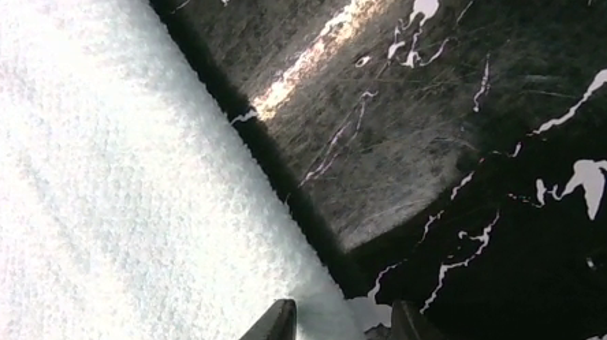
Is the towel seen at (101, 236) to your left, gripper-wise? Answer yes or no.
yes
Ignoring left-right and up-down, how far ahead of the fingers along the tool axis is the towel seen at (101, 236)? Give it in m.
That'd be 0.044 meters.
